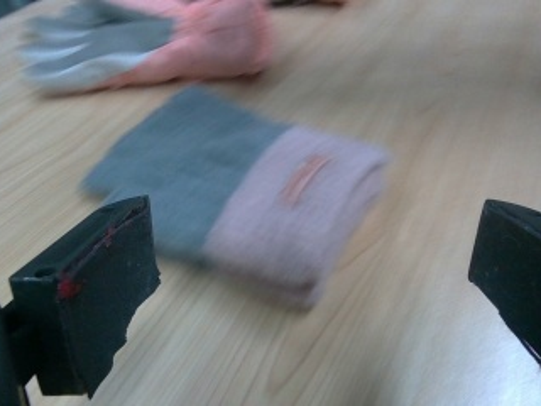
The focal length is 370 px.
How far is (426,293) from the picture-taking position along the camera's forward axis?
157 mm

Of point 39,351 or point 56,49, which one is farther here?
point 56,49

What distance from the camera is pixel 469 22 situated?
302mm

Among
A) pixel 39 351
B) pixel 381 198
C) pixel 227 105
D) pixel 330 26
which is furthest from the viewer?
pixel 330 26

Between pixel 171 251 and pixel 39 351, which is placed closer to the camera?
pixel 39 351

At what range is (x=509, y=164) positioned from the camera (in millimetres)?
198

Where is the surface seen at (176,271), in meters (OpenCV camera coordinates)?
(-0.045, 0.033, 0.179)

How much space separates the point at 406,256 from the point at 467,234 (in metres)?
0.033

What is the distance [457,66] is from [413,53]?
3.6 centimetres

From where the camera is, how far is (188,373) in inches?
5.80

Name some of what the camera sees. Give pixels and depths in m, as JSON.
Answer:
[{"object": "padded glove", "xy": [158, 44], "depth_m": 0.268}]

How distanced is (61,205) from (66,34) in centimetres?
17.4

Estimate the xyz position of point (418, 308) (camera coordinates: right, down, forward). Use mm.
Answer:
(62, 45, 153)

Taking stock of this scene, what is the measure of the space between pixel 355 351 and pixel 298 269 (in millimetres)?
39

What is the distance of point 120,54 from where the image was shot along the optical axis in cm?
27.0

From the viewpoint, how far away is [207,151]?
21.7 centimetres

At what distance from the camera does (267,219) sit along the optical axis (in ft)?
0.512

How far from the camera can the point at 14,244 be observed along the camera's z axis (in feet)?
0.663
